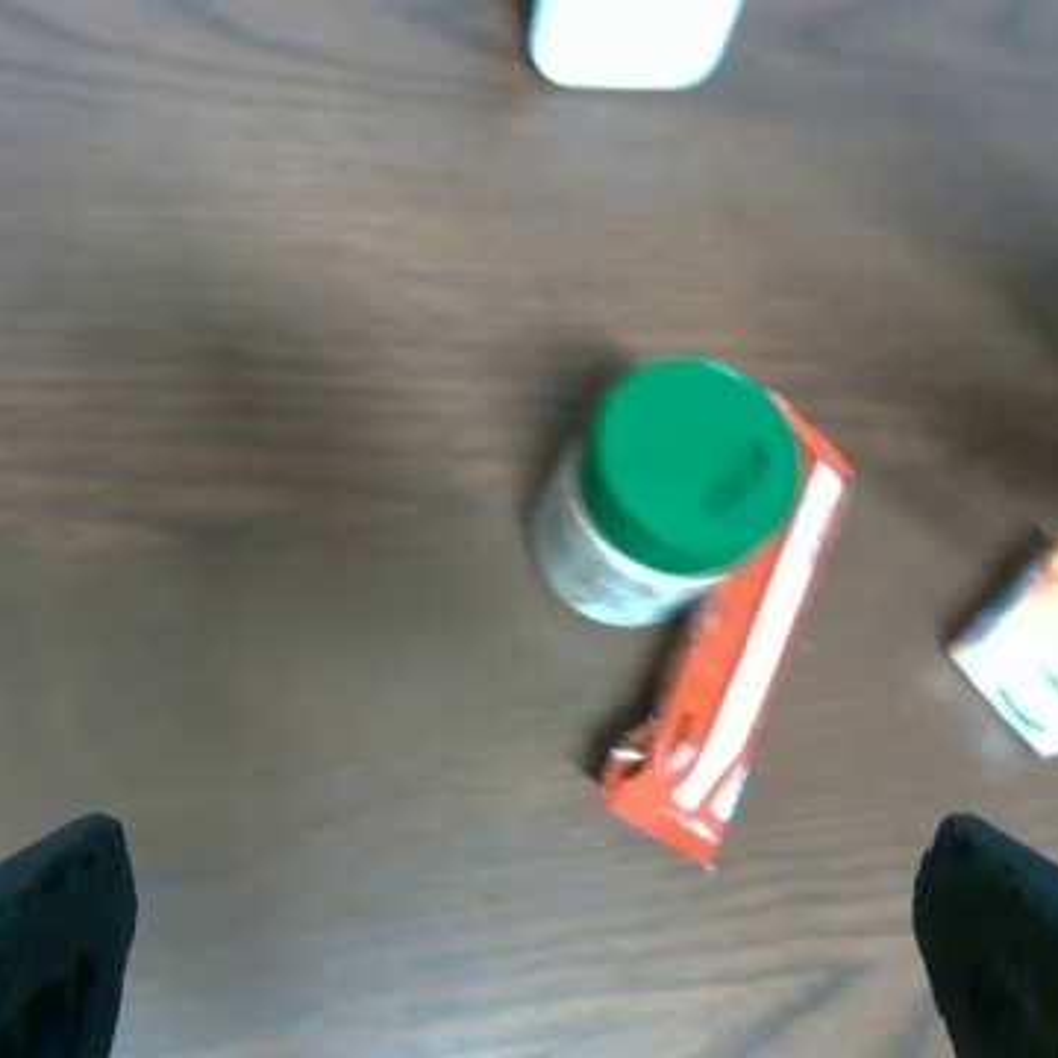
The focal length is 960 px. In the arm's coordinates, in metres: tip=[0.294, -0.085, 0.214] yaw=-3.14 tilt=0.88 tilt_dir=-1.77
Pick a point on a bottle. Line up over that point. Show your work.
Bottle: at (639, 60)
Going straight down, the gripper lands at: (340, 909)
Error right in the picture ≈ 0.101 m
Error up in the picture ≈ 0.359 m
Picture right, in the arm's axes = (cos(yaw), sin(yaw)) = (cos(-3.14), sin(-3.14)) = (-1.000, -0.002)
Picture up, in the arm's axes = (-sin(yaw), cos(yaw)) = (0.002, -1.000)
Move = error right · picture right + error up · picture up = 0.101 · (-1.000, -0.002) + 0.359 · (0.002, -1.000) = (-0.100, -0.359) m
Goal = tip + move = (0.294, -0.085) + (-0.100, -0.359) = (0.194, -0.444) m
Distance to move = √((-0.100)² + (-0.359)²) = 0.373 m
Lined up before moving (within 0.02 m)? 0.373 ≥ 0.02, so no
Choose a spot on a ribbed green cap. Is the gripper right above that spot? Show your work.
Ribbed green cap: at (692, 451)
Going straight down, the gripper lands at: (340, 909)
Error right in the picture ≈ 0.086 m
Error up in the picture ≈ 0.128 m
Picture right, in the arm's axes = (cos(yaw), sin(yaw)) = (cos(-3.14), sin(-3.14)) = (-1.000, -0.002)
Picture up, in the arm's axes = (-sin(yaw), cos(yaw)) = (0.002, -1.000)
Move = error right · picture right + error up · picture up = 0.086 · (-1.000, -0.002) + 0.128 · (0.002, -1.000) = (-0.086, -0.128) m
Goal = tip + move = (0.294, -0.085) + (-0.086, -0.128) = (0.208, -0.213) m
Distance to move = √((-0.086)² + (-0.128)²) = 0.154 m
Lined up (within 0.02 m)? 0.154 ≥ 0.02, so no
